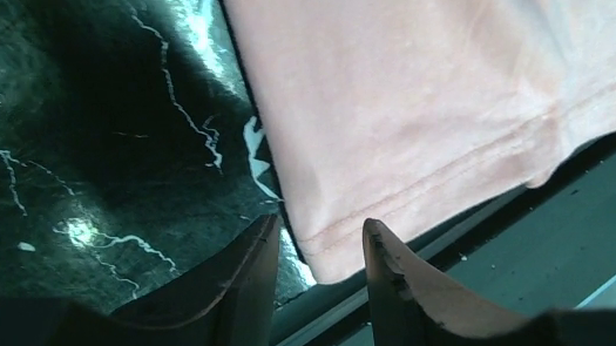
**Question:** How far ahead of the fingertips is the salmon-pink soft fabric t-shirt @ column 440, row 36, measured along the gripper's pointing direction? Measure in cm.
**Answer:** 6.8

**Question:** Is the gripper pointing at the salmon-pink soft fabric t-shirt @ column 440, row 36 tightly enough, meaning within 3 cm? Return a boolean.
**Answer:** False

